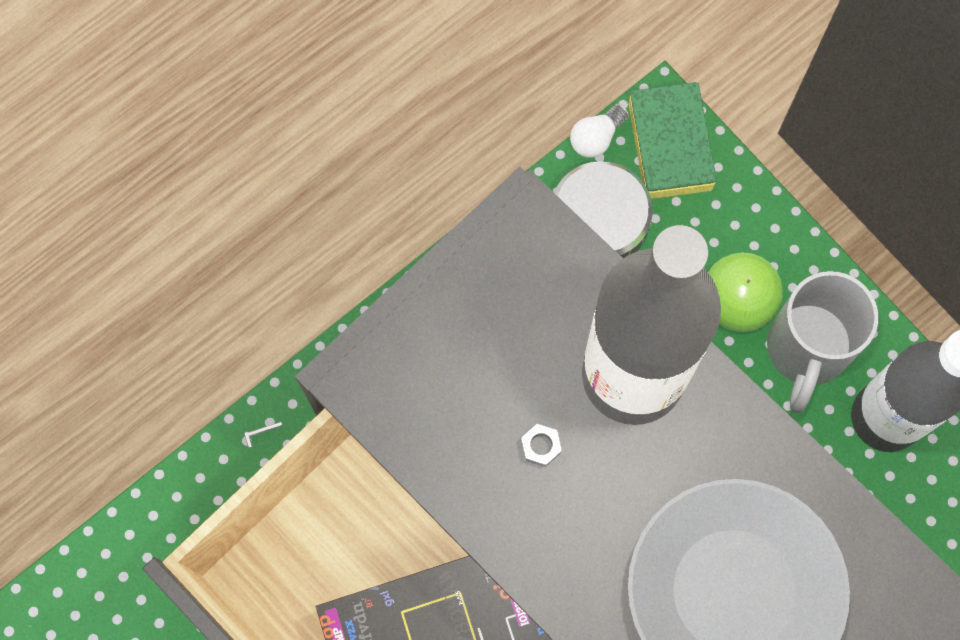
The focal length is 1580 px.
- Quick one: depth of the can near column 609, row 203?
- roughly 1.32m
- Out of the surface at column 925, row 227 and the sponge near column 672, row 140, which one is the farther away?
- the surface at column 925, row 227
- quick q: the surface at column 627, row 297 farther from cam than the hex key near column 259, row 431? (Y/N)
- N
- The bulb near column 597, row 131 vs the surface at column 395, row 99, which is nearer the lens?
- the bulb near column 597, row 131
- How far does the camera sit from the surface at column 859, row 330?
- roughly 1.28m
